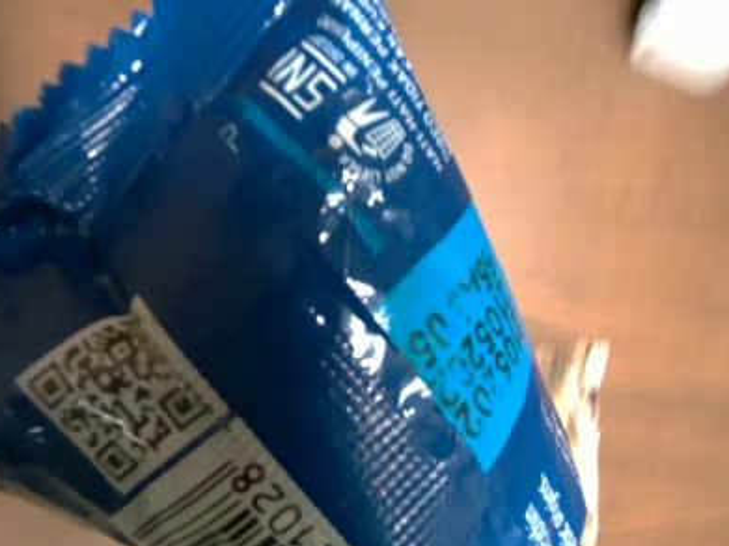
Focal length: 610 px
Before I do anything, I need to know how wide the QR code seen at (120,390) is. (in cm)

1.3 centimetres

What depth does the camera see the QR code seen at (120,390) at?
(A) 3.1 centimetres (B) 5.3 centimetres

(B) 5.3 centimetres

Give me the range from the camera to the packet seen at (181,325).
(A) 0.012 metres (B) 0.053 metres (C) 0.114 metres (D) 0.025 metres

(B) 0.053 metres

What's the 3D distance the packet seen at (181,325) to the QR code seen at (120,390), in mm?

8 millimetres

